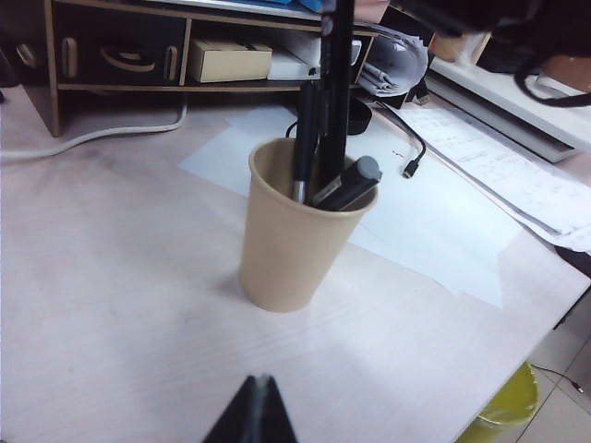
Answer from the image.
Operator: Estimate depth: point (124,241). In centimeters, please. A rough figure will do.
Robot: around 28 cm
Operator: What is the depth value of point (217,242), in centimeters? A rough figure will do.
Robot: around 30 cm
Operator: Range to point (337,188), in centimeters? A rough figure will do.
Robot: around 21 cm
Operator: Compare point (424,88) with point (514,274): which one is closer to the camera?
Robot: point (514,274)
